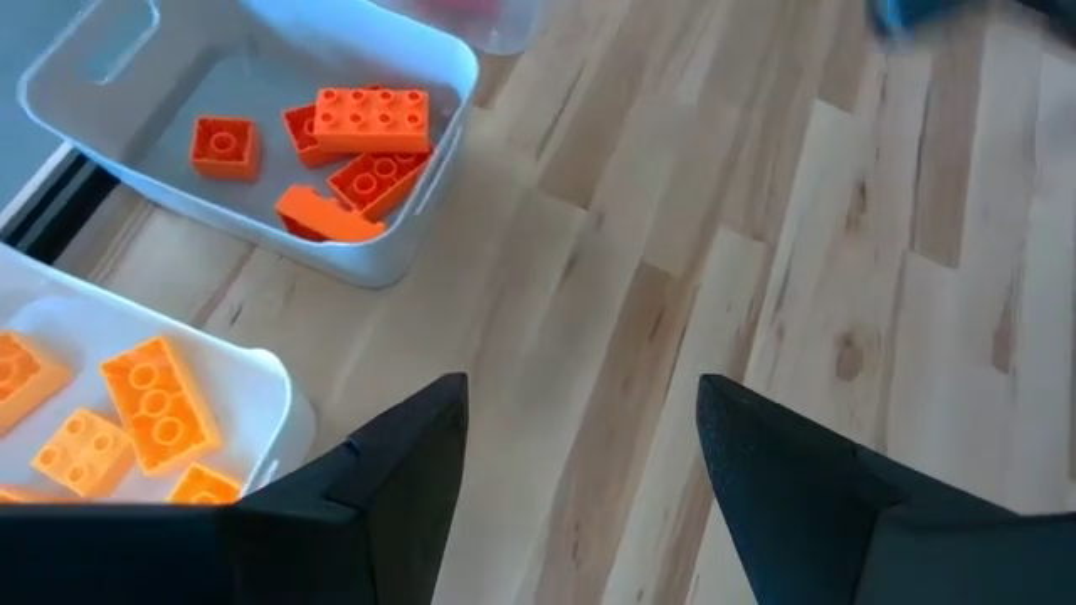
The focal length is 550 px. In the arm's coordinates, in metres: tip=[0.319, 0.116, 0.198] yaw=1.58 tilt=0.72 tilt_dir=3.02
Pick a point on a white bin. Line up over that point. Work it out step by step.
White bin: at (219, 57)
Where the gripper would land: (519, 475)
Offset right in the picture ≈ -0.206 m
Offset up in the picture ≈ 0.265 m
Picture right, in the arm's axes = (cos(yaw), sin(yaw)) = (cos(1.58), sin(1.58)) = (-0.009, 1.000)
Picture up, in the arm's axes = (-sin(yaw), cos(yaw)) = (-1.000, -0.009)
Move = offset right × picture right + offset up × picture up = -0.206 × (-0.009, 1.000) + 0.265 × (-1.000, -0.009) = (-0.263, -0.208) m
Goal = tip + move = (0.319, 0.116) + (-0.263, -0.208) = (0.056, -0.092) m
Distance to move = √((-0.263)² + (-0.208)²) = 0.335 m
Lined up before moving (within 0.02 m)? 0.335 ≥ 0.02, so no
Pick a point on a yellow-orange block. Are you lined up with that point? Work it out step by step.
Yellow-orange block: at (207, 488)
Where the gripper would land: (519, 475)
Offset right in the picture ≈ -0.156 m
Offset up in the picture ≈ -0.009 m
Picture right, in the arm's axes = (cos(yaw), sin(yaw)) = (cos(1.58), sin(1.58)) = (-0.009, 1.000)
Picture up, in the arm's axes = (-sin(yaw), cos(yaw)) = (-1.000, -0.009)
Move = offset right × picture right + offset up × picture up = -0.156 × (-0.009, 1.000) + (-0.009) × (-1.000, -0.009) = (0.010, -0.156) m
Goal = tip + move = (0.319, 0.116) + (0.010, -0.156) = (0.329, -0.040) m
Distance to move = √(0.010² + (-0.156)²) = 0.156 m
Lined up (within 0.02 m)? 0.156 ≥ 0.02, so no
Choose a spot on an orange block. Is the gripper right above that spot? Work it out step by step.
Orange block: at (165, 414)
Where the gripper would land: (519, 475)
Offset right in the picture ≈ -0.182 m
Offset up in the picture ≈ 0.027 m
Picture right, in the arm's axes = (cos(yaw), sin(yaw)) = (cos(1.58), sin(1.58)) = (-0.009, 1.000)
Picture up, in the arm's axes = (-sin(yaw), cos(yaw)) = (-1.000, -0.009)
Move = offset right × picture right + offset up × picture up = -0.182 × (-0.009, 1.000) + 0.027 × (-1.000, -0.009) = (-0.025, -0.182) m
Goal = tip + move = (0.319, 0.116) + (-0.025, -0.182) = (0.294, -0.066) m
Distance to move = √((-0.025)² + (-0.182)²) = 0.184 m
Lined up (within 0.02 m)? 0.184 ≥ 0.02, so no
